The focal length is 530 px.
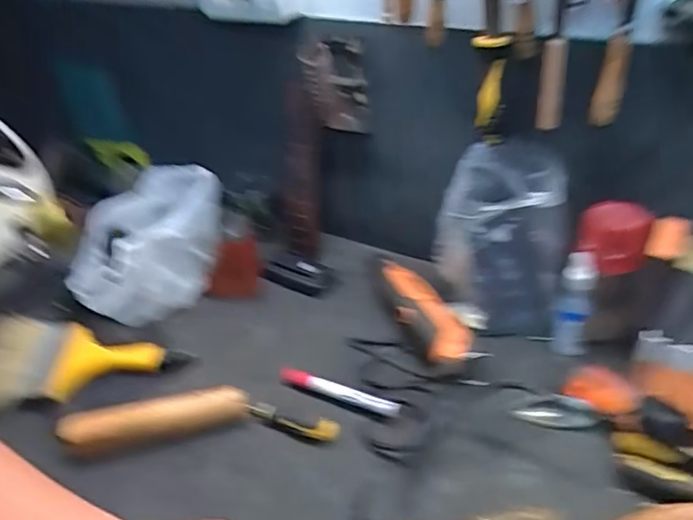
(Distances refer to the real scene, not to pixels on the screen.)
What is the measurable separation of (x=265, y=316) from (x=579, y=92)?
1.526ft

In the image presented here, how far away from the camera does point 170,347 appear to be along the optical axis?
0.671 m

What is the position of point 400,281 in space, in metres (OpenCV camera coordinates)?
(0.071, 0.027, 0.673)

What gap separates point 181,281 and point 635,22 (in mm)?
616

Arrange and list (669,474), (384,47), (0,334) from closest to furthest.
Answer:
(669,474), (384,47), (0,334)

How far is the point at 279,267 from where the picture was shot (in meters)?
0.763

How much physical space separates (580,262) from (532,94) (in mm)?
182

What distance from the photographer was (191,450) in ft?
1.815

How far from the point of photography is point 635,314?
0.567 metres

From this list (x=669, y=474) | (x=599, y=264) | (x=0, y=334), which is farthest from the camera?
(x=0, y=334)

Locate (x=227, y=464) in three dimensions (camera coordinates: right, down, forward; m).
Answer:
(-0.115, 0.201, 0.540)

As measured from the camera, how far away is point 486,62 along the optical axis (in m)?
0.555

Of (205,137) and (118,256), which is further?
(205,137)

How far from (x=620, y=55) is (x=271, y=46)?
0.410 metres

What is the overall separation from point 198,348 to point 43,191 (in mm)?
430

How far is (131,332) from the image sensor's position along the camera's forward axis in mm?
722

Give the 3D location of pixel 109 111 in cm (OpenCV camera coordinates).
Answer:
(-40.8, -25.9, 96.7)

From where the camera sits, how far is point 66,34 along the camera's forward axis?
0.923 m

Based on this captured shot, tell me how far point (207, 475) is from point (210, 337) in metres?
0.195

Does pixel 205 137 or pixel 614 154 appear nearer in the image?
pixel 614 154

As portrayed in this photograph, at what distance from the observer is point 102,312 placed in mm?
723

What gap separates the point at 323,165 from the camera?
0.769m

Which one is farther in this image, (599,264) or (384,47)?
(384,47)
